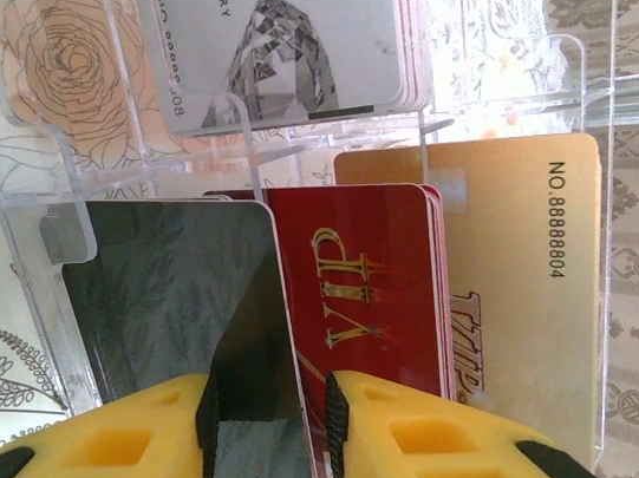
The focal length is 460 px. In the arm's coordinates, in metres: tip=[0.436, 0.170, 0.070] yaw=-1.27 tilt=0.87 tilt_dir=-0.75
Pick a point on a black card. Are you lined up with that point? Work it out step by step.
Black card: at (169, 289)
Spot straight below the gripper: (272, 393)
Error right in the picture ≈ -0.013 m
Error up in the picture ≈ 0.022 m
Picture right, in the arm's axes = (cos(yaw), sin(yaw)) = (cos(-1.27), sin(-1.27)) = (0.296, -0.955)
Picture up, in the arm's axes = (-sin(yaw), cos(yaw)) = (0.955, 0.296)
Move = error right · picture right + error up · picture up = -0.013 · (0.296, -0.955) + 0.022 · (0.955, 0.296) = (0.017, 0.019) m
Goal = tip + move = (0.436, 0.170) + (0.017, 0.019) = (0.453, 0.189) m
Length of the move = √(0.017² + 0.019²) = 0.025 m
Lined up (within 0.02 m)? 0.025 ≥ 0.02, so no
